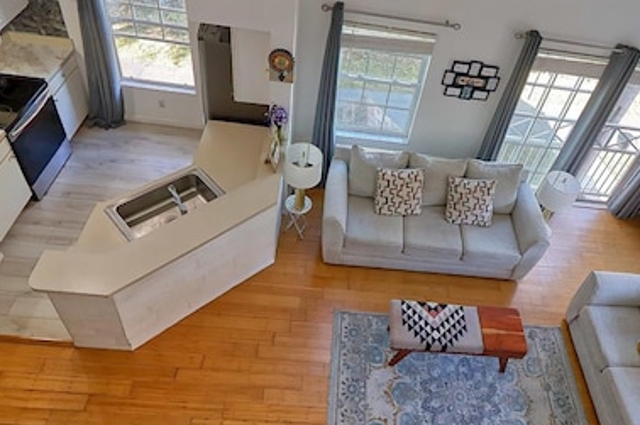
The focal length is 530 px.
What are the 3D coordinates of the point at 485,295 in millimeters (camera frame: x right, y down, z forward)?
(1703, 851, 5269)

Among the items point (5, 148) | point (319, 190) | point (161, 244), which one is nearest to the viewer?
point (161, 244)

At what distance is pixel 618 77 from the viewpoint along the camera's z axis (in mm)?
5006

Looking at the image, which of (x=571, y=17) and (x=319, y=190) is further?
(x=319, y=190)

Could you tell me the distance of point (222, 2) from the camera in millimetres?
4104

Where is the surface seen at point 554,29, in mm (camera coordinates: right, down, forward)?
(2281, -1778, 4898)

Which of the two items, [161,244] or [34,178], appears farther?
[34,178]

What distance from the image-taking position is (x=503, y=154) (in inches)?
240

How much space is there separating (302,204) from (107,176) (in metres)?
2.22

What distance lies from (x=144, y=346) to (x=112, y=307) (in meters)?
0.66

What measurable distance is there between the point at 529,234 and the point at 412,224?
1.19 meters

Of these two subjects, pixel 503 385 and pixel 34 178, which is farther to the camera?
pixel 34 178

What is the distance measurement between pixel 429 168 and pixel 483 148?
2.80 feet

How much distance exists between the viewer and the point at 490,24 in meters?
4.93

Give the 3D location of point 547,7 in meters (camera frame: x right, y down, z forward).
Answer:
(2.15, -1.93, 4.76)

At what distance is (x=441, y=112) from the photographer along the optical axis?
5640 mm

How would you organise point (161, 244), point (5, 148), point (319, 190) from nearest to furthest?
point (161, 244) → point (5, 148) → point (319, 190)

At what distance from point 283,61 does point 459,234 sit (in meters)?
2.40

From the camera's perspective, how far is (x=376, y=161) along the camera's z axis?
5.36 m

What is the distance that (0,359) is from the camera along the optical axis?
4.51 m

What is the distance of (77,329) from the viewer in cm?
445

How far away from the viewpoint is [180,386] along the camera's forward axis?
442 centimetres

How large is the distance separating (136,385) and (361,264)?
227 cm
